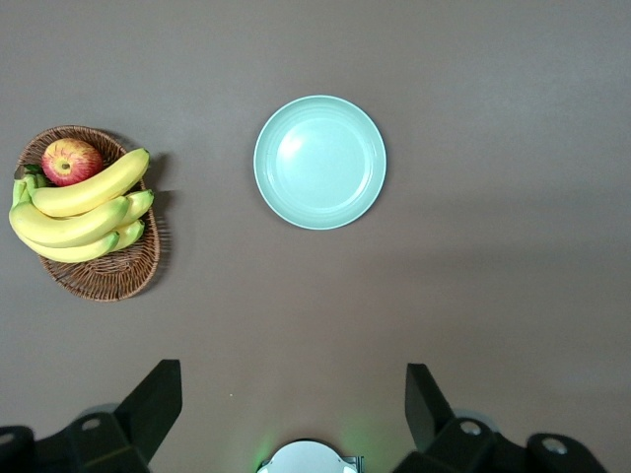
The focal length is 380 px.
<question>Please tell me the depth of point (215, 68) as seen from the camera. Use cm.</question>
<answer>about 57.1 cm</answer>
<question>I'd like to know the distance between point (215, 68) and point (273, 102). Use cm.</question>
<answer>about 10.0 cm</answer>
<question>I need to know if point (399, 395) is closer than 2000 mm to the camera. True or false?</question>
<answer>true</answer>
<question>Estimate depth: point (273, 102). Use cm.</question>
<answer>about 58.0 cm</answer>
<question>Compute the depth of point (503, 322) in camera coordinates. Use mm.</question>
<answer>about 648 mm</answer>
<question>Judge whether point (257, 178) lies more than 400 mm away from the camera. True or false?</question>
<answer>true</answer>
